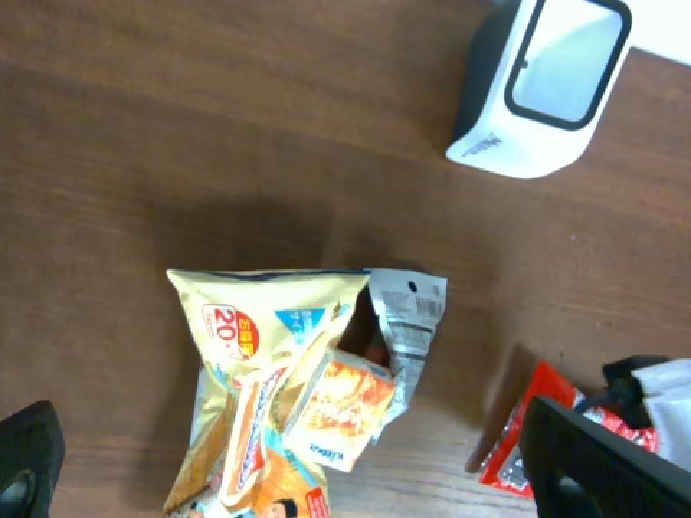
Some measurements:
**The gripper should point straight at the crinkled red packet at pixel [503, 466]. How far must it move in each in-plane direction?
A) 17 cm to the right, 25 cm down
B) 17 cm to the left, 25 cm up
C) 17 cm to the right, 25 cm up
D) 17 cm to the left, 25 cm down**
A

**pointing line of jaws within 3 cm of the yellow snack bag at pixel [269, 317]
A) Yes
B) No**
B

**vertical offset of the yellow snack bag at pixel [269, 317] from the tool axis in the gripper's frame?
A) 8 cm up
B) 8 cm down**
B

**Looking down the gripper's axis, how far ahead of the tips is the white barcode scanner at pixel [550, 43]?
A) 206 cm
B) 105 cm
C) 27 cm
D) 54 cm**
C

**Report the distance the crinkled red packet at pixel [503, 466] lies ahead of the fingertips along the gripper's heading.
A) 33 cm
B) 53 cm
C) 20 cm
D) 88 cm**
C

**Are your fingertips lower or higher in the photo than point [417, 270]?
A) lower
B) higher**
A

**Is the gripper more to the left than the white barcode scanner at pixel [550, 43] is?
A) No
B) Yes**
B

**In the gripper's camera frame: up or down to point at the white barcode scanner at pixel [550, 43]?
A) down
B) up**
B

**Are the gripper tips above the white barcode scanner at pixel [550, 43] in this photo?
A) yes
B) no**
B

